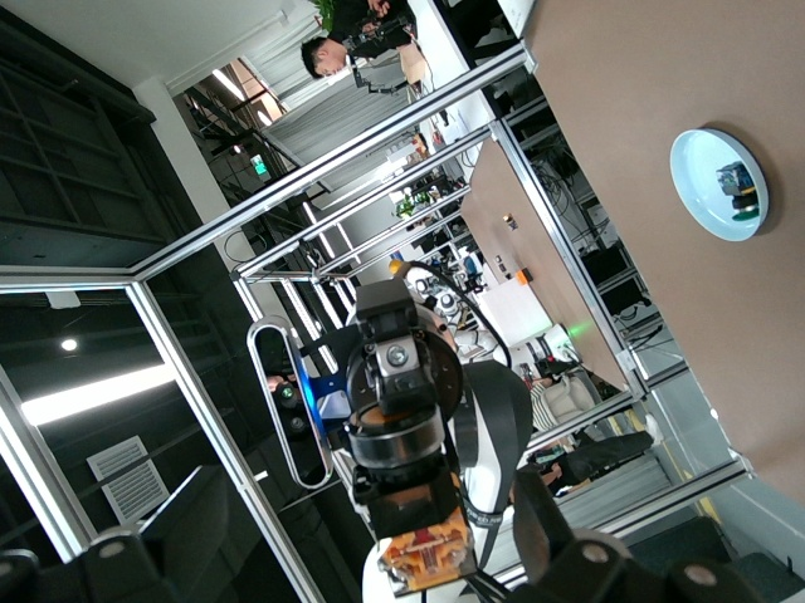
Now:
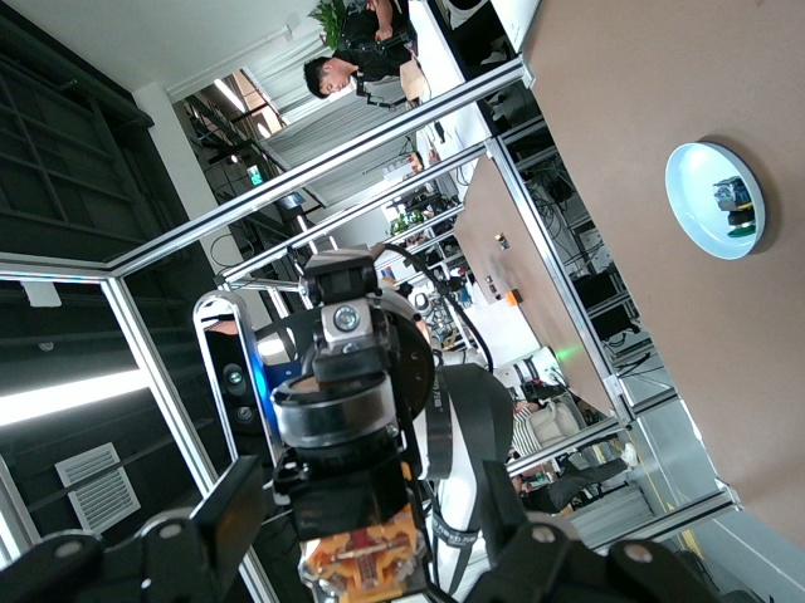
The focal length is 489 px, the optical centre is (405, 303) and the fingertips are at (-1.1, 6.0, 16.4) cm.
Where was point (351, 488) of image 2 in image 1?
[415, 498]
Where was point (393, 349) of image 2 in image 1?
[432, 373]
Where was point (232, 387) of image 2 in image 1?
[285, 401]
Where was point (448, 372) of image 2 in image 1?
[470, 370]
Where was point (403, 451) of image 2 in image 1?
[445, 455]
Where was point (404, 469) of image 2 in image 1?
[453, 478]
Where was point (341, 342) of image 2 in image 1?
[394, 375]
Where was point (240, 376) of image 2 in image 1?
[292, 391]
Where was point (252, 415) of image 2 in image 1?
[303, 424]
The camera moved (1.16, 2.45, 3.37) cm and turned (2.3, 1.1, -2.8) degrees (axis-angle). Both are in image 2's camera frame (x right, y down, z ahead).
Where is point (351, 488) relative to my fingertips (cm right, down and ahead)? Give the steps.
Match in image 1: (415, 498)
Lens distortion: small
With the camera's turn undone = (415, 498) rotated by (-2.3, -1.1, 2.8) degrees = (396, 521)
Parallax in x = 396 - 351 = 45 px
Pixels from centre = 396 - 405 = -9 px
Depth = (focal length · move right - pixels from centre · move ahead) / parallax = (489 · 1.16 - (-9) · 3.37) / 45 = (567.24 - (-30.33)) / 45 = 597.57 / 45 = 13.3 cm
Right of the camera = (x - centre x) · depth / focal length = (351 - 405) · 13.3 / 489 = -1.5 cm
Down from the camera = (y - centre y) · depth / focal length = (488 - 303) · 13.3 / 489 = 5.0 cm
From the fingertips = (right, down, depth) - fingertips = (-1.5, 5.0, 13.3) - (-1.1, 6.0, 16.4) = (-0.4, -1.0, -3.1) cm
Would the fingertips close on that exact spot? maybe
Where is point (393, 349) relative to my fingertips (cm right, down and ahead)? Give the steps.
Match in image 1: (432, 373)
Lens distortion: small
With the camera's turn undone = (432, 373) rotated by (-2.3, -1.1, 2.8) degrees = (419, 394)
Parallax in y = 394 - 349 = 45 px
Pixels from centre = 394 - 303 = 91 px
Depth = (focal length · move down - pixels from centre · move ahead) / parallax = (489 · 2.45 - 91 · 3.37) / 45 = (1198.05 - 306.67) / 45 = 891.38 / 45 = 19.8 cm
Right of the camera = (x - centre x) · depth / focal length = (393 - 405) · 19.8 / 489 = -0.5 cm
Down from the camera = (y - centre y) · depth / focal length = (349 - 303) · 19.8 / 489 = 1.9 cm
From the fingertips = (right, down, depth) - fingertips = (-0.5, 1.9, 19.8) - (-1.1, 6.0, 16.4) = (0.6, -4.1, 3.4) cm
Would the fingertips close on that exact spot? no
